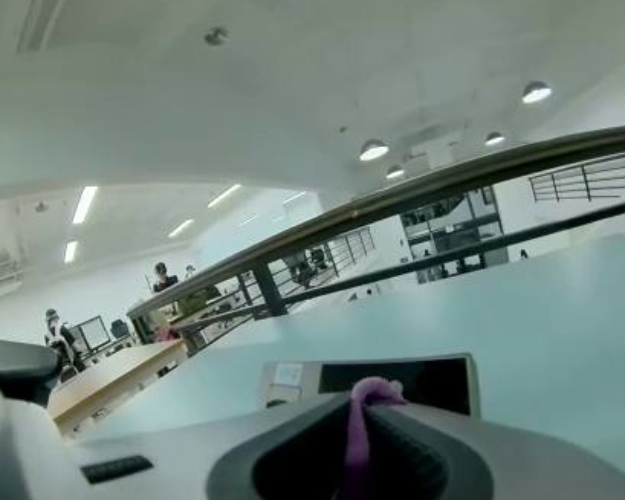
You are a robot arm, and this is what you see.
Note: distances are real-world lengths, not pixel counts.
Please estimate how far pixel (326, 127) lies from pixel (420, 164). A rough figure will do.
about 280cm
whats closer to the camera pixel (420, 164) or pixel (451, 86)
pixel (451, 86)
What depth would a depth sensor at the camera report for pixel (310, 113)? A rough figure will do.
about 374cm
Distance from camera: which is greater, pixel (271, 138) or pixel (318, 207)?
pixel (318, 207)
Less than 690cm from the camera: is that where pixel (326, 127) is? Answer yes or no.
yes
